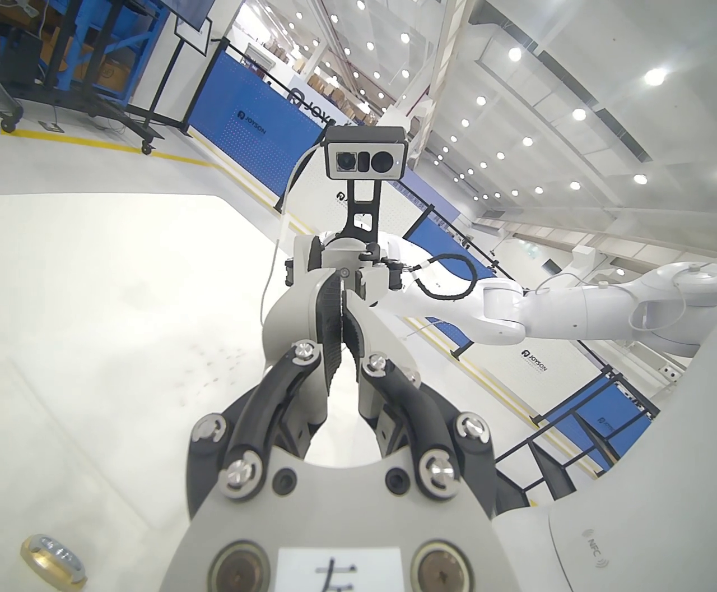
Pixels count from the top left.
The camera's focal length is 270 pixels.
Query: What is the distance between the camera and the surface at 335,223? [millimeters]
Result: ~3259 millimeters
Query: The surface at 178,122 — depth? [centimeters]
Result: ~300.4 centimeters
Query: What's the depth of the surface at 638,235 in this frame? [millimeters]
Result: ~4066 millimeters
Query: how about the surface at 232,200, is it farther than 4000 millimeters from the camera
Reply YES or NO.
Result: NO
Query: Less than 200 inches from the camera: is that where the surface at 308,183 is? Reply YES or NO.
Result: YES
